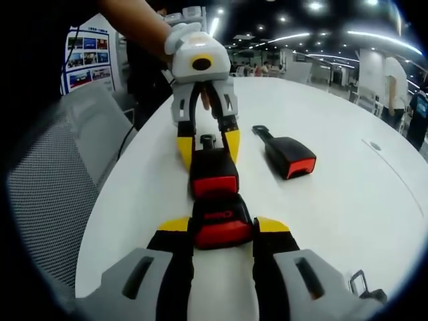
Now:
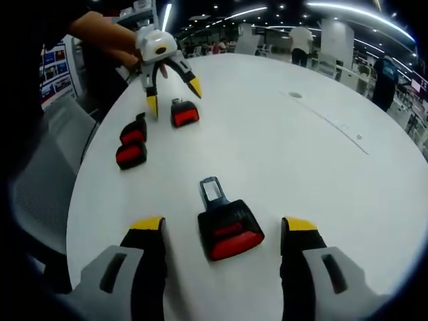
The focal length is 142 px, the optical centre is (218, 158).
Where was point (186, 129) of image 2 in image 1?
[296, 183]
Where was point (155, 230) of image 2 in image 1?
on the gripper
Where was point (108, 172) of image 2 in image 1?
hidden
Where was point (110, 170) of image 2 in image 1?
hidden
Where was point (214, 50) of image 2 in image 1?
[256, 72]
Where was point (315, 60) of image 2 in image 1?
[355, 94]
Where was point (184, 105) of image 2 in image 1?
[296, 146]
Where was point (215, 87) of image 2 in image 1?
[296, 119]
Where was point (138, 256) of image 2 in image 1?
on the gripper
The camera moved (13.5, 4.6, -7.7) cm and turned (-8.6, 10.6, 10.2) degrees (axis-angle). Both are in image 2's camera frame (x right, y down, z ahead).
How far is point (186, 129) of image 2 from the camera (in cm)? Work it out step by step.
Same point in image 1: (296, 183)
Lens distortion: too large to triangulate
Depth by eye: about 26.2 cm
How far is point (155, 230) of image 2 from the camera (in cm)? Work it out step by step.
Same point in image 1: it moves with the camera, so can't triangulate
Depth by eye: about 8.4 cm
